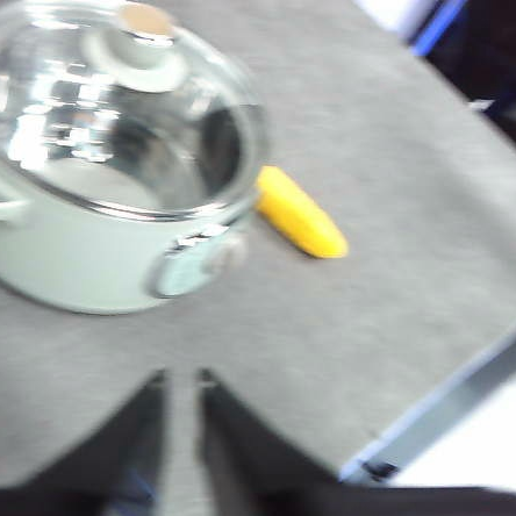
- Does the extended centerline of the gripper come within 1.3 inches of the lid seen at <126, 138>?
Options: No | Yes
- No
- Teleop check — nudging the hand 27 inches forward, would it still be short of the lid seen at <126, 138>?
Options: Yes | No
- No
